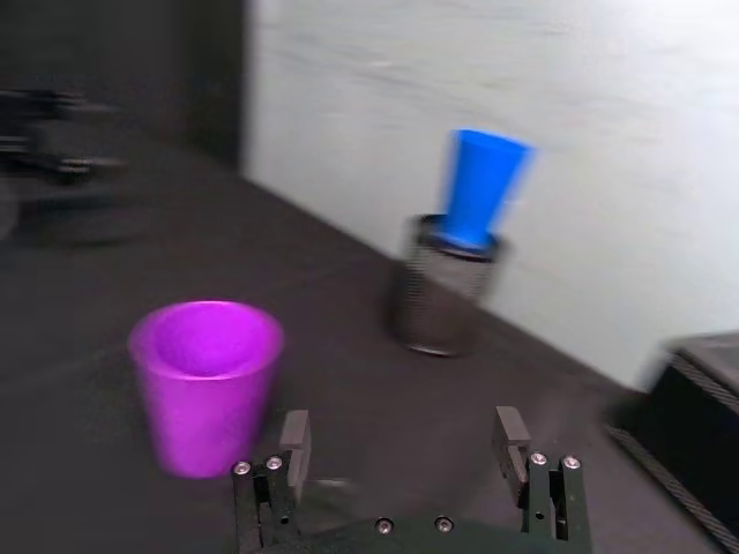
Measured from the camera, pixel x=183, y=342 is 24.7 cm away.
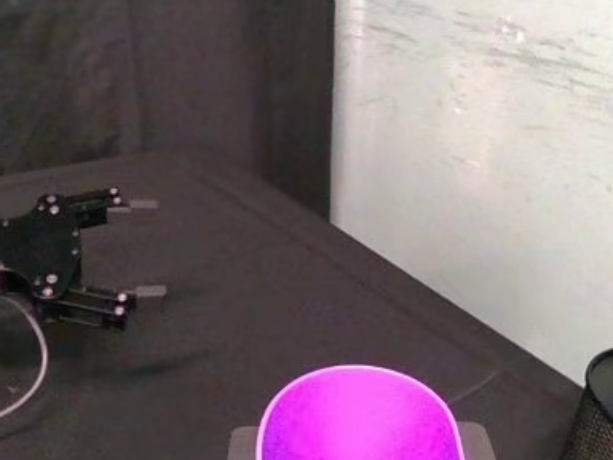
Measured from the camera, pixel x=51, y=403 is 43.1 cm away.
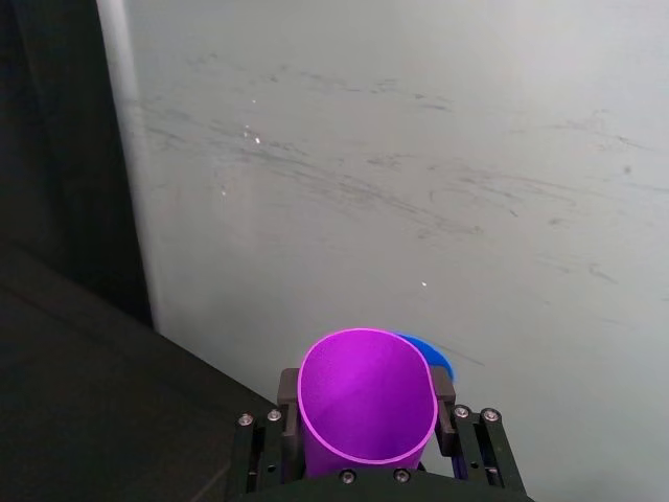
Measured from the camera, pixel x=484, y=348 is 56.5 cm away.
